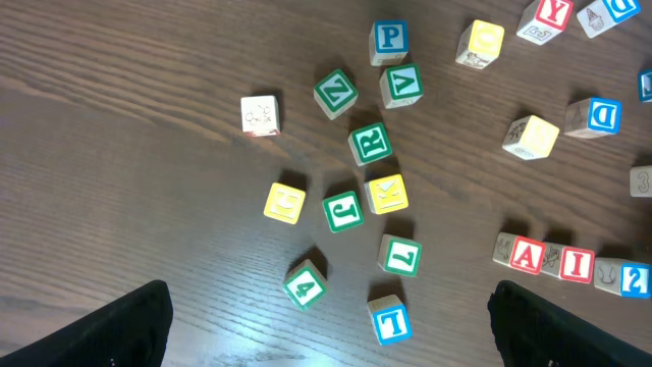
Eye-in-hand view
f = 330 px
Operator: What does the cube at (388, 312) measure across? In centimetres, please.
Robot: 3.2 centimetres.
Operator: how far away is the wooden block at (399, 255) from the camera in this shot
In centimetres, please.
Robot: 29.1 centimetres.
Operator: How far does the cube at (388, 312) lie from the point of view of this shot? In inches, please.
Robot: 11.4 inches.
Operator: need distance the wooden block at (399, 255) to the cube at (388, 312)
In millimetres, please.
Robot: 51 millimetres.
